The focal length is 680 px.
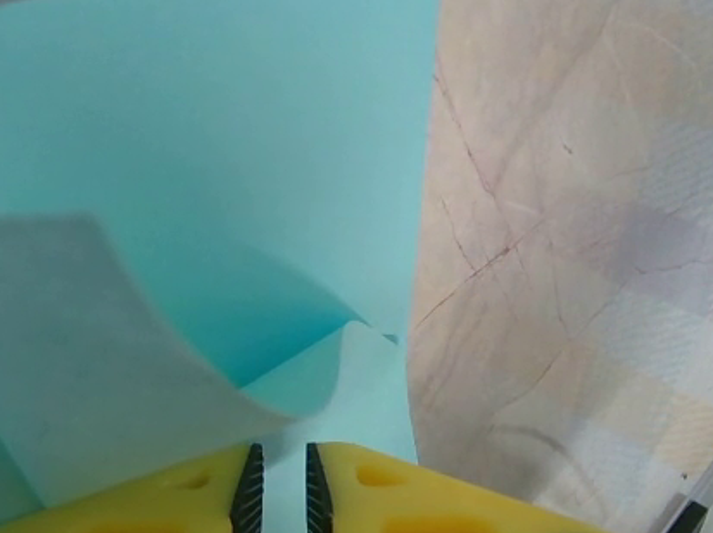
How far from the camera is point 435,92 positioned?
0.094 metres

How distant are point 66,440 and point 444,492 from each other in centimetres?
4.0

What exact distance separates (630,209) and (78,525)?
148 mm

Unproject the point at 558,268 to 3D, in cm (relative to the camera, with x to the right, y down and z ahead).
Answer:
(4.3, 0.0, 15.3)

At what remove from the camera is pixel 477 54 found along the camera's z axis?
0.320 ft

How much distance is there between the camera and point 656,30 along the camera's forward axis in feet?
0.469

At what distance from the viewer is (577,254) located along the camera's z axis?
15.8 centimetres

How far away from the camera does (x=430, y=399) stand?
13.0cm

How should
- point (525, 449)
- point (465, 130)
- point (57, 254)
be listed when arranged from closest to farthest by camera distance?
point (57, 254)
point (465, 130)
point (525, 449)

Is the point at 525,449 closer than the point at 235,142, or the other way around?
the point at 235,142

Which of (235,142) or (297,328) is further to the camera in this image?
(297,328)

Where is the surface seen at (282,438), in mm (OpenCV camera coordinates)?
(-10, 24, 95)

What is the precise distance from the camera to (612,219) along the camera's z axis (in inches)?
6.54

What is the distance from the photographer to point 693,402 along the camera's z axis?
35.2cm

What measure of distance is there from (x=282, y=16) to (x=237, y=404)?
0.155ft

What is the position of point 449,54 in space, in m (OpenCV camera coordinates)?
(0.013, -0.029, 0.093)

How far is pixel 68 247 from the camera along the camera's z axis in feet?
0.194

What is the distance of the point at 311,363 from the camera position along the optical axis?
94 millimetres

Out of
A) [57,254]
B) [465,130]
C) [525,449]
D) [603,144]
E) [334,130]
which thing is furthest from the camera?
[525,449]

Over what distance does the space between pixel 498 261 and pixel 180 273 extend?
0.073 m

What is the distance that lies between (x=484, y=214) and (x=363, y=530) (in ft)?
0.212

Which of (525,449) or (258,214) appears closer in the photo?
(258,214)
